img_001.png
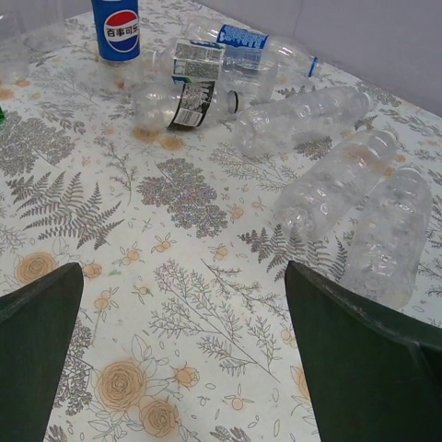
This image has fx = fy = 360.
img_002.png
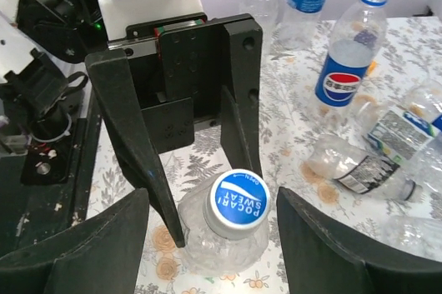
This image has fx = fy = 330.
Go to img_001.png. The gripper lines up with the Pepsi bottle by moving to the left.
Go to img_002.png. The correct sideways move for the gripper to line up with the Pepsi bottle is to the right.
